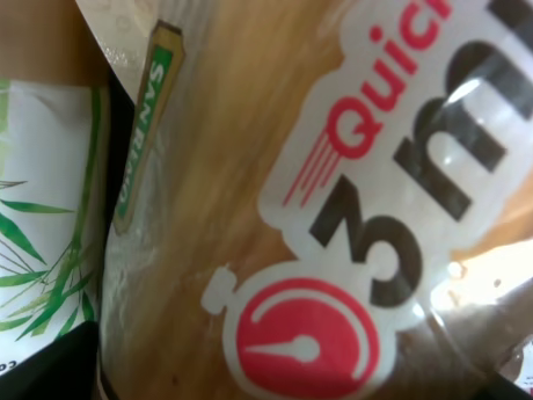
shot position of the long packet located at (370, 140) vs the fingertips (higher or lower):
higher
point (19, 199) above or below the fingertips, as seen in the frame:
above
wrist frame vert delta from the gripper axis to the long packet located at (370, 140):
5.8 cm up
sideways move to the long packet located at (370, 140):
1.8 cm right
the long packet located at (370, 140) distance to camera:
5.1 cm
